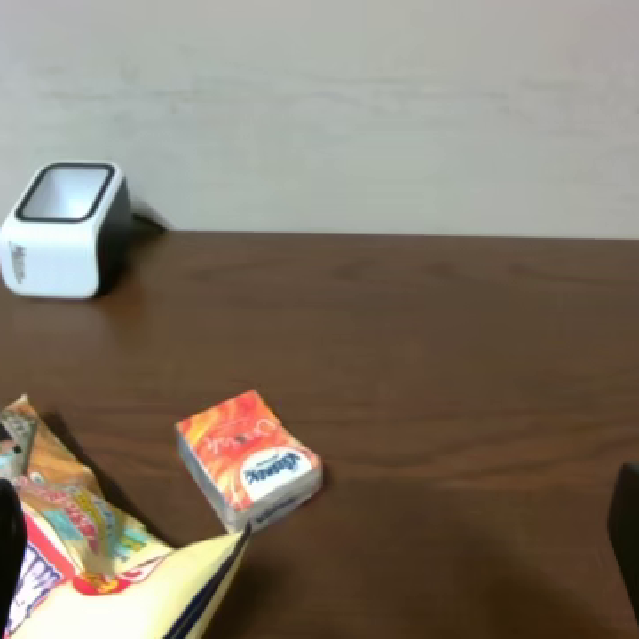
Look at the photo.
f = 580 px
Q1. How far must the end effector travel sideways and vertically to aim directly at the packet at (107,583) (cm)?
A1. left 7.1 and down 9.9

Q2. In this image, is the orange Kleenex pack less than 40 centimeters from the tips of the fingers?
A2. yes

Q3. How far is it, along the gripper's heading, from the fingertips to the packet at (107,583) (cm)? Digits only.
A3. 7.3

